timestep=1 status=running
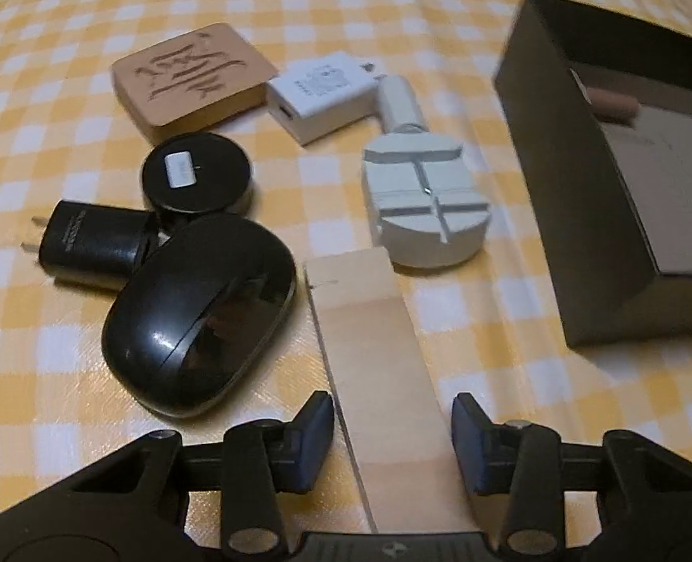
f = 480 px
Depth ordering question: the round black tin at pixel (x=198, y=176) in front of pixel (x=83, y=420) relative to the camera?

no

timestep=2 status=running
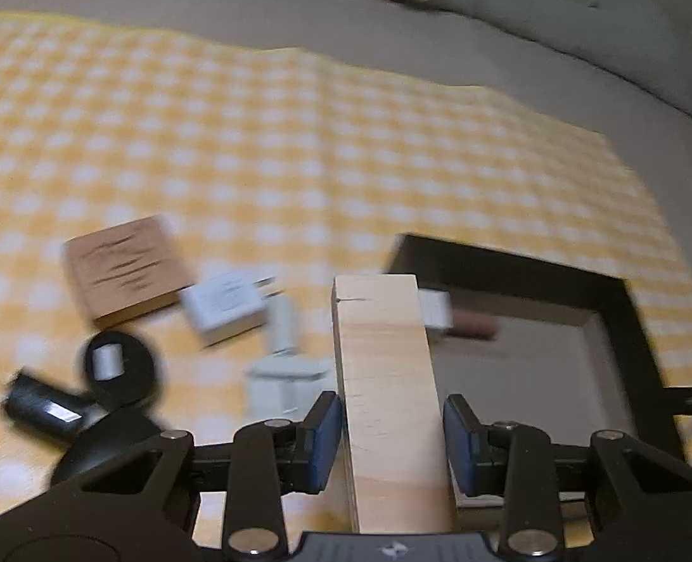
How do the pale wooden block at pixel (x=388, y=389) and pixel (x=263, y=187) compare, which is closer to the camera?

the pale wooden block at pixel (x=388, y=389)

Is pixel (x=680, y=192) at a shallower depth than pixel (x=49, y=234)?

no

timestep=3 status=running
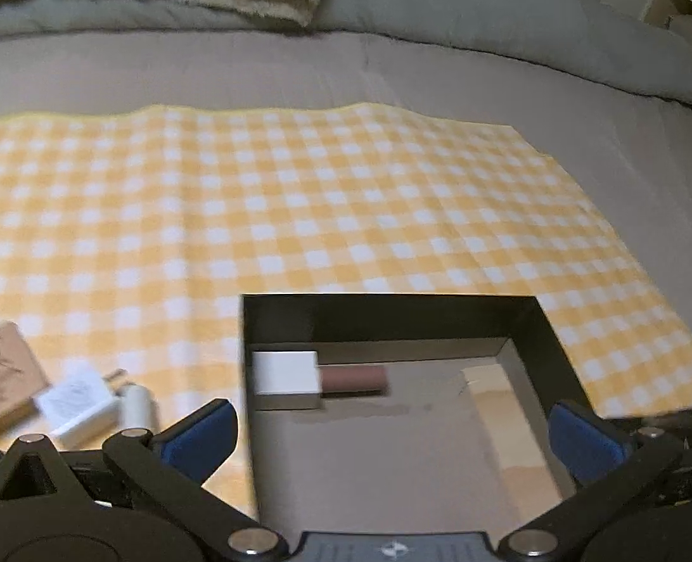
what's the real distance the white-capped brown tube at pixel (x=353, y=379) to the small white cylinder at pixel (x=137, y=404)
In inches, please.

approximately 5.3 inches

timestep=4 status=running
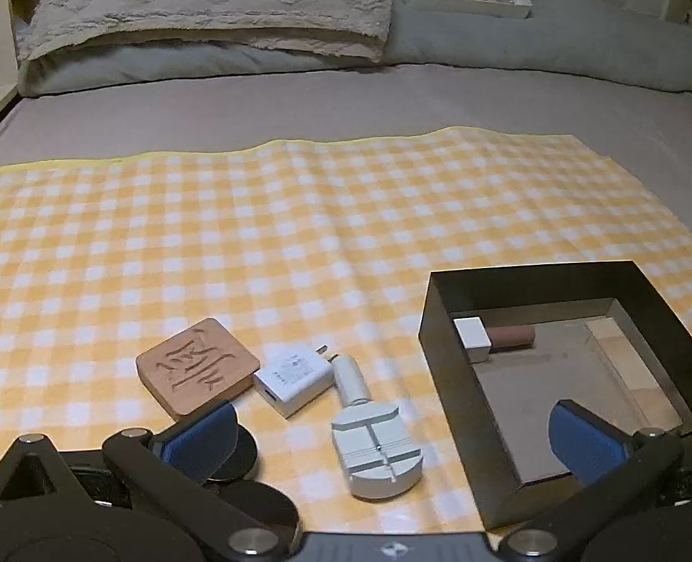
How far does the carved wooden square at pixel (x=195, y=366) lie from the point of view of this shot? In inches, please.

approximately 12.7 inches

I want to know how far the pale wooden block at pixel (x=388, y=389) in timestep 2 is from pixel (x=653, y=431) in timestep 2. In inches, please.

approximately 9.7 inches

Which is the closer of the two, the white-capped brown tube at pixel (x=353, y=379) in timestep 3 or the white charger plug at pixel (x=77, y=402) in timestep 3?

the white charger plug

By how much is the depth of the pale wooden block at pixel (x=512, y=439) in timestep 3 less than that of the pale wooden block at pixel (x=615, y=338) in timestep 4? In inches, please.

3.2 inches

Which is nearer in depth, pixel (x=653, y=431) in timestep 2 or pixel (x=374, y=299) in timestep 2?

pixel (x=374, y=299) in timestep 2

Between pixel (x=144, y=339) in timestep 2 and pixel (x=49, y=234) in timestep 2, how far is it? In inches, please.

approximately 4.7 inches

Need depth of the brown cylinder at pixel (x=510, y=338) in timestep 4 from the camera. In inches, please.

approximately 14.3 inches

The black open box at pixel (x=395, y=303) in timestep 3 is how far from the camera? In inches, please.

approximately 11.4 inches

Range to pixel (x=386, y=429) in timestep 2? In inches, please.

approximately 5.1 inches

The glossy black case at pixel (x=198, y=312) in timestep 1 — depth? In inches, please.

approximately 5.6 inches

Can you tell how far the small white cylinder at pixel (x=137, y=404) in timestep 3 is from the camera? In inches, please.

approximately 9.9 inches

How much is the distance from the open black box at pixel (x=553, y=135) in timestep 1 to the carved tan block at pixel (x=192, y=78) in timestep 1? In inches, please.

approximately 6.9 inches

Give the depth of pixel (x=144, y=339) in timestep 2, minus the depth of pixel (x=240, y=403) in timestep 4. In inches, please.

-2.6 inches

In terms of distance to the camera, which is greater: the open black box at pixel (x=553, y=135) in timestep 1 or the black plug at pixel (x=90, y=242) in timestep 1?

the open black box

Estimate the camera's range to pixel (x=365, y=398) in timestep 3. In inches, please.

approximately 11.8 inches

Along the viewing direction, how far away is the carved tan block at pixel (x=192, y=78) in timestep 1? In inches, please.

approximately 8.4 inches

